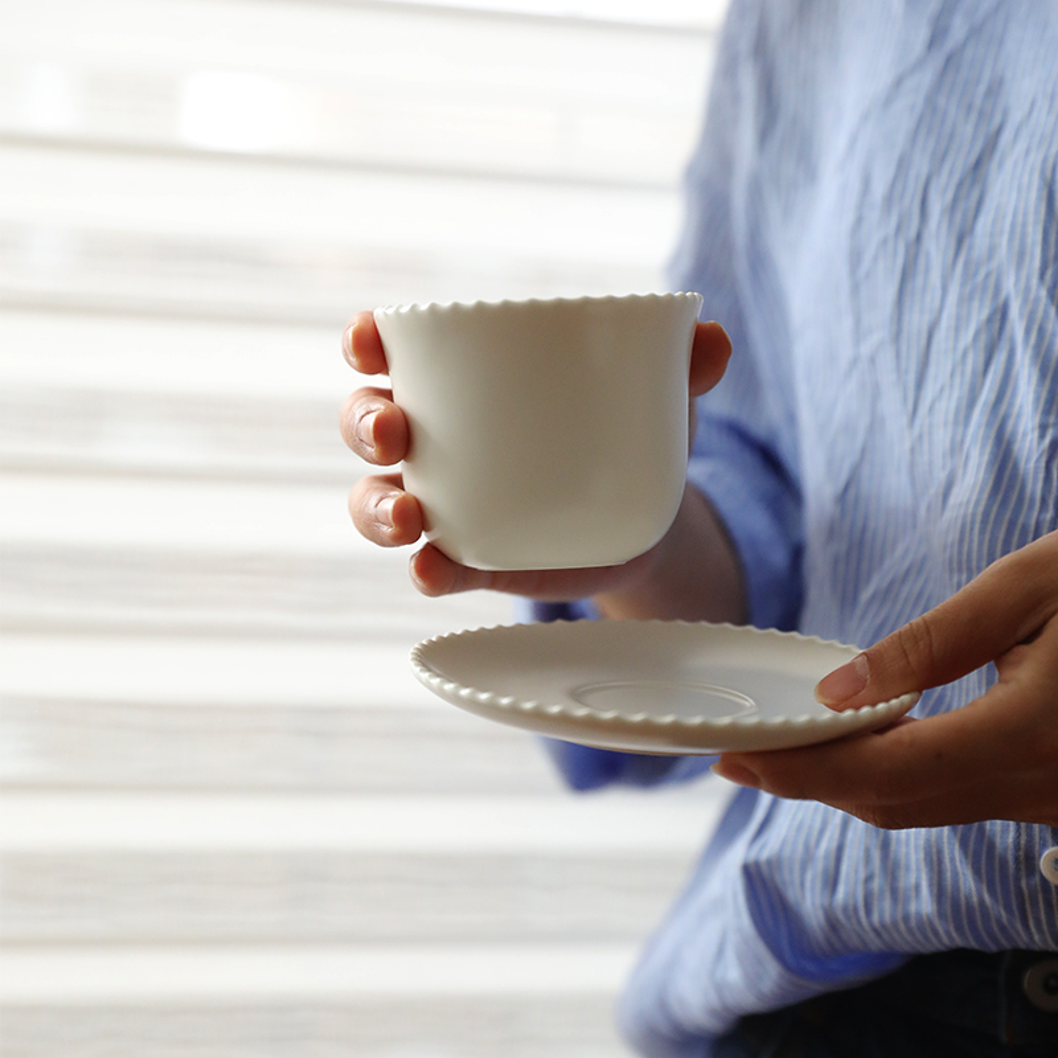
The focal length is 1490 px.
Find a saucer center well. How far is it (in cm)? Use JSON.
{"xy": [664, 698], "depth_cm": 43.5}
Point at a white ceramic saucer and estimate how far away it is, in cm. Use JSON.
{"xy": [650, 684], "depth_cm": 45.0}
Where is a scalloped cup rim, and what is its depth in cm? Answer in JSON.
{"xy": [530, 302], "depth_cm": 39.2}
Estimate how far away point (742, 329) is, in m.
0.66
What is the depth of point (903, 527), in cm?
52.7
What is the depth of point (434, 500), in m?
0.43
